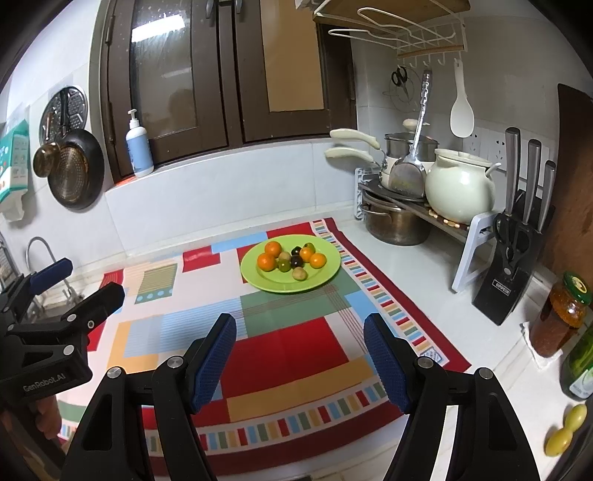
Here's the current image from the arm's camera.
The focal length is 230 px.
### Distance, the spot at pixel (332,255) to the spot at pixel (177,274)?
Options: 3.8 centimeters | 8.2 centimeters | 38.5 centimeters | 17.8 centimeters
38.5 centimeters

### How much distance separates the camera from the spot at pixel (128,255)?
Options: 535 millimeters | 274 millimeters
535 millimeters

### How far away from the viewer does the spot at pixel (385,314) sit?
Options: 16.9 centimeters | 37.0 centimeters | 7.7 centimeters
37.0 centimeters

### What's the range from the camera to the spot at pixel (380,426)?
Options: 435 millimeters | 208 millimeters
208 millimeters

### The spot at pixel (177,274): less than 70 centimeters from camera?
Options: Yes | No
Yes

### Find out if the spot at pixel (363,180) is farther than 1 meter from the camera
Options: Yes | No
No

